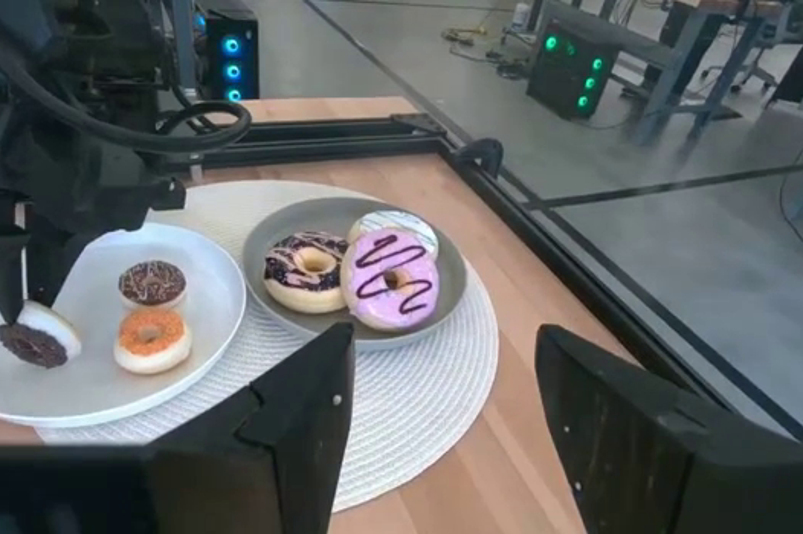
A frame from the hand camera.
[request] Would denying that the orange donut located at (x=153, y=344) is to the left of the pink donut located at (x=391, y=289) be a mistake? Answer in JSON.
[reply] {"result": "yes"}
[request] Suppose a robot must pull the orange donut located at (x=153, y=344), not push it, so it lines up with the image centre. Which side of the orange donut located at (x=153, y=344) should the gripper hold, left or right? Answer in JSON.
[reply] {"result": "right"}
[request] In standard image pixel coordinates, would the check x(the pink donut located at (x=391, y=289)) > x(the chocolate donut located at (x=153, y=279)) pass? Answer in JSON.
[reply] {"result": "yes"}
